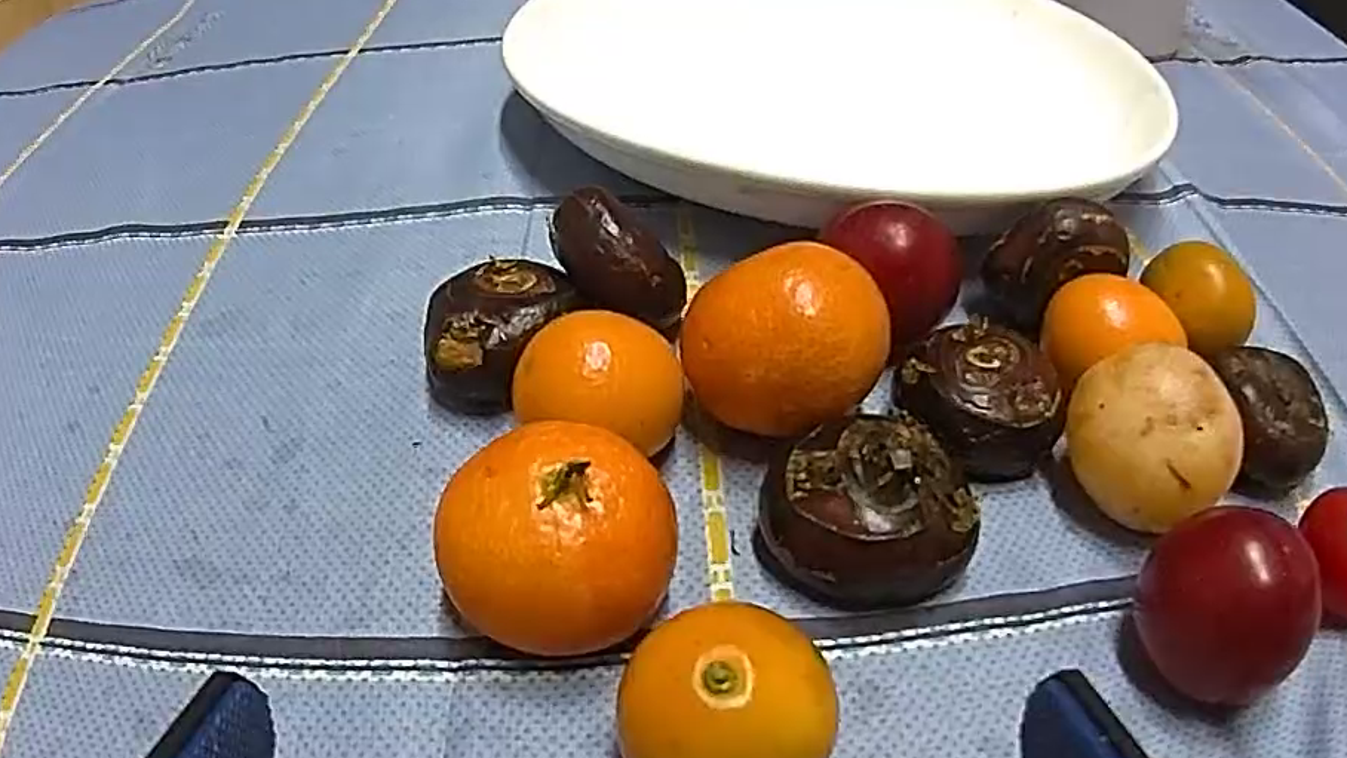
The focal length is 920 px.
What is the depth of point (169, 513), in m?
0.202
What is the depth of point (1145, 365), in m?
0.178
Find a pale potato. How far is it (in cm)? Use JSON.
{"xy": [1156, 424], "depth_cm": 17.2}
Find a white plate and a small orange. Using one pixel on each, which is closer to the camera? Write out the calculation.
White plate: pixel (776, 83), depth ~ 34.7 cm
Small orange: pixel (554, 525), depth ~ 15.4 cm
Comparison: 15.4 < 34.7
Closer to the camera: small orange
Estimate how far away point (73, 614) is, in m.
0.180
